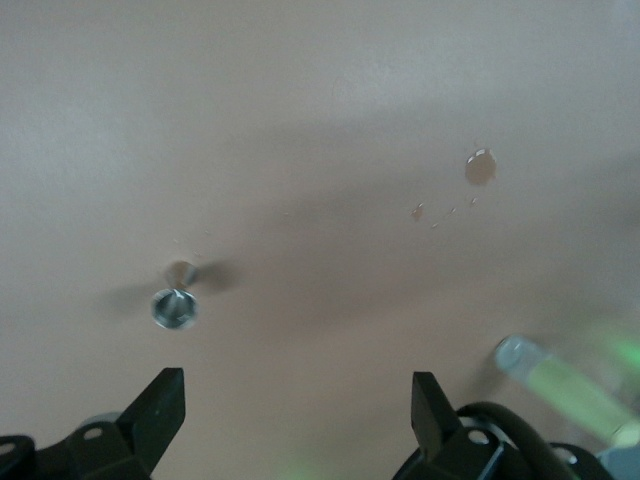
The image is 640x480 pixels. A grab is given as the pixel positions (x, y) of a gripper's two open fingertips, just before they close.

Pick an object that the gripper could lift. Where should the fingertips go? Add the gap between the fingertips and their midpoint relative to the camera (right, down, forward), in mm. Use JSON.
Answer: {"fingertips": [[144, 297], [205, 302]], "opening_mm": 69, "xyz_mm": [-174, 65, 457]}

